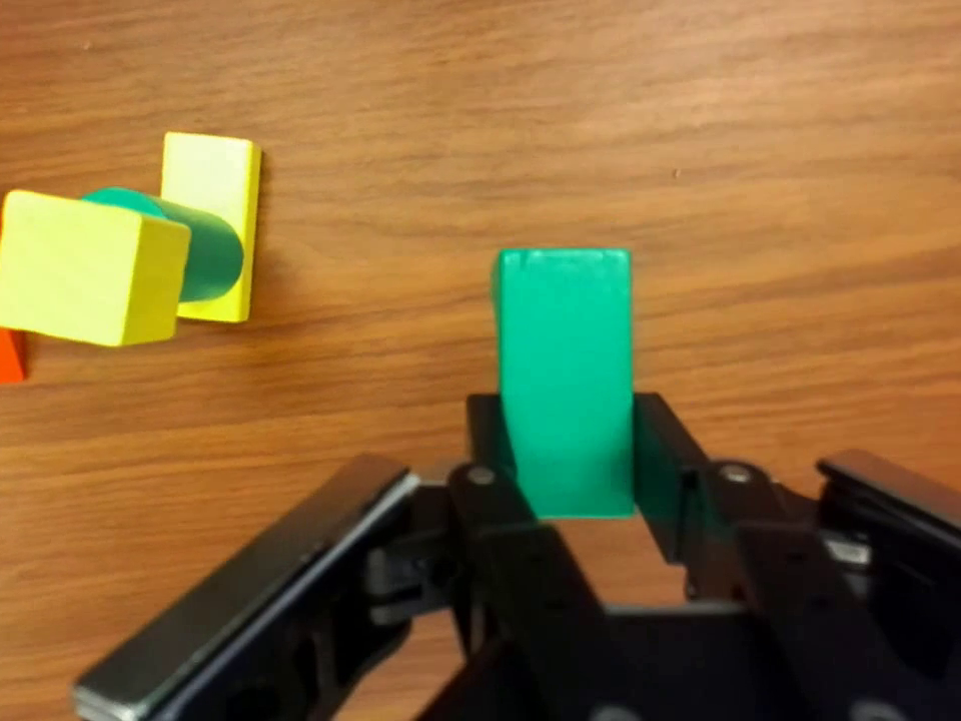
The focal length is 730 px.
[INFO] grip width for the green block near [567, 376]: 29 mm
[INFO] the green block near [567, 376] measured length: 58 mm
[INFO] the green block near [567, 376] range from camera: 157 mm
